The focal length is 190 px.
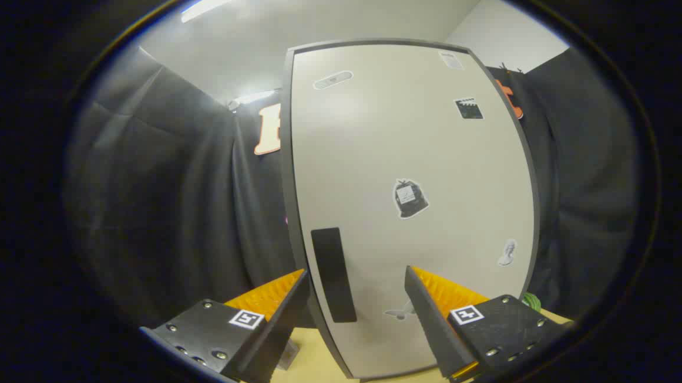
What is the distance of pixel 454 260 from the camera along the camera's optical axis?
18.0cm

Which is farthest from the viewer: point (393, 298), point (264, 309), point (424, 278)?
point (393, 298)

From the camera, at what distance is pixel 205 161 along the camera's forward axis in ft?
2.137

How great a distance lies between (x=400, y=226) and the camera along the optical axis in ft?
0.640

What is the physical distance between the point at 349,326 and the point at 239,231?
688 mm

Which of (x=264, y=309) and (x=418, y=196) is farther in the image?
(x=418, y=196)

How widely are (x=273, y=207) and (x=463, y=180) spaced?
2.246 feet

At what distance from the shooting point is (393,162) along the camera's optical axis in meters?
0.205

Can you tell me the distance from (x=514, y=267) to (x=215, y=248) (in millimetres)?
855

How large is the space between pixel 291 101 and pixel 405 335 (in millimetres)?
394

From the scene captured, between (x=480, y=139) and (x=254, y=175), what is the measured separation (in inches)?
31.06

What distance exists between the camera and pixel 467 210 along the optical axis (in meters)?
0.186

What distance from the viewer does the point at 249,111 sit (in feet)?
2.739

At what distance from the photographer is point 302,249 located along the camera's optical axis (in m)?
0.204

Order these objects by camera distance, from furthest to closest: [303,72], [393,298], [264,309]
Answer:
[303,72], [393,298], [264,309]

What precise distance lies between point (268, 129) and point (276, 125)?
0.044 meters

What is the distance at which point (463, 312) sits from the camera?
0.189ft

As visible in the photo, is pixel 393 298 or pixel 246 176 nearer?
pixel 393 298

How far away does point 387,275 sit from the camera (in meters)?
0.189

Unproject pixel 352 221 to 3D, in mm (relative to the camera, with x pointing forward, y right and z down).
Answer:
(203, 12, 37)

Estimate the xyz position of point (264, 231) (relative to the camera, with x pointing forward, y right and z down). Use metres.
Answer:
(0.717, -0.312, 0.183)

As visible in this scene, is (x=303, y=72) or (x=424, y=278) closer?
(x=424, y=278)

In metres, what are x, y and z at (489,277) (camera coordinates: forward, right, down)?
(0.166, 0.187, 0.127)
